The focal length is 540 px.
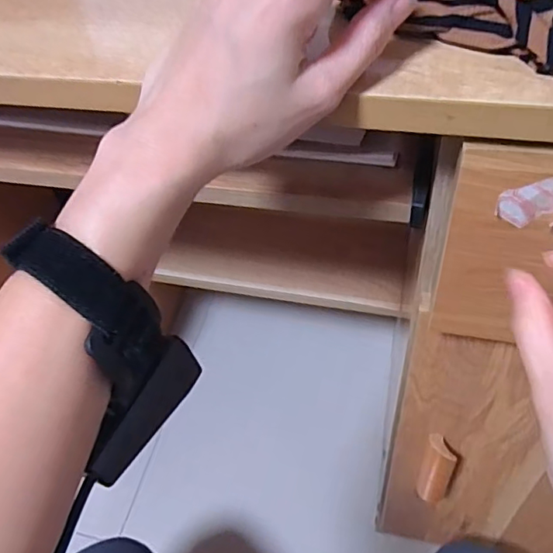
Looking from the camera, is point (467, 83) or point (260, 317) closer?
point (467, 83)

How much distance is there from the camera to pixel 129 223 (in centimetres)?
21.1

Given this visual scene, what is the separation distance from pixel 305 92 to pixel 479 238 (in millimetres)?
133

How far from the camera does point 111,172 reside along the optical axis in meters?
0.22

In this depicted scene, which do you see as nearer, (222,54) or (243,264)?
(222,54)

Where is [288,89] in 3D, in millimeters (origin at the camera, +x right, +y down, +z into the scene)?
(5, -75, 210)

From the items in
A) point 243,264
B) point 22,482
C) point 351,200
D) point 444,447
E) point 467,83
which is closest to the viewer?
point 22,482

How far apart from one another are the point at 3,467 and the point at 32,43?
0.742 ft

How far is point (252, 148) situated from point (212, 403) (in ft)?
2.49

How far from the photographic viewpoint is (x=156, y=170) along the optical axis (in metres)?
0.21

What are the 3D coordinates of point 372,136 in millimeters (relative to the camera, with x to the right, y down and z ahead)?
(64, -94, 354)

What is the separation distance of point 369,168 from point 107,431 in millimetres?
226

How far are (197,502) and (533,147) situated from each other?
0.82 metres

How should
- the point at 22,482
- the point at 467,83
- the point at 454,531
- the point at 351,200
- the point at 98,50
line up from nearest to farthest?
1. the point at 22,482
2. the point at 467,83
3. the point at 98,50
4. the point at 351,200
5. the point at 454,531

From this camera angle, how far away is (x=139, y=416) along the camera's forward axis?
25.1 centimetres

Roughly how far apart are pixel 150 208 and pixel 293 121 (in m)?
0.07

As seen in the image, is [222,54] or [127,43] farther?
[127,43]

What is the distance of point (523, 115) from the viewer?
0.730ft

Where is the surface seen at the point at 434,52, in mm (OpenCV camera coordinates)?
(76, -108, 251)

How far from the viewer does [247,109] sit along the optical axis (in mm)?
212

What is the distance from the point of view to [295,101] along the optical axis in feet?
0.70

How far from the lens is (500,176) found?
0.816 feet

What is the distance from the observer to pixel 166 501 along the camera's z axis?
0.90 meters
